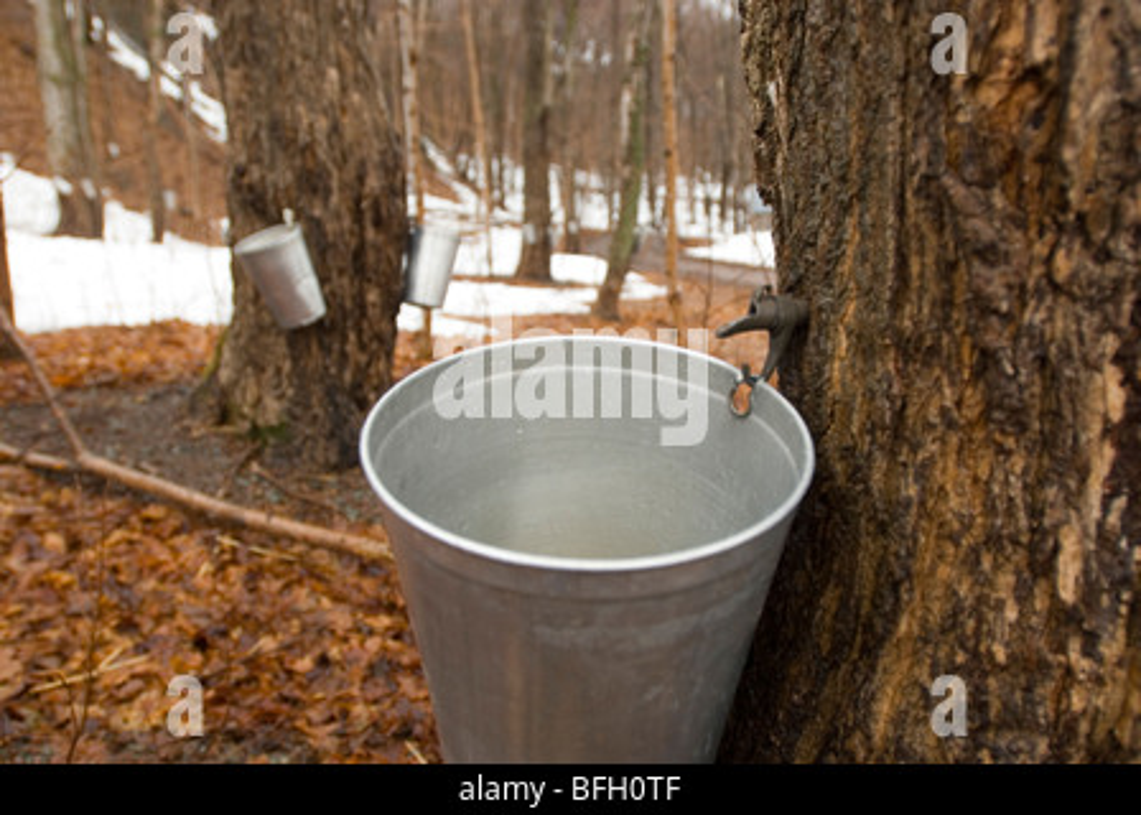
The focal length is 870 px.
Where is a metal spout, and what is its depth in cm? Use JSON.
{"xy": [770, 322], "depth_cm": 60.5}
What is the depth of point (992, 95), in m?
0.48
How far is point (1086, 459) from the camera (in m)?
0.48
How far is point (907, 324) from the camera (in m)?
0.54
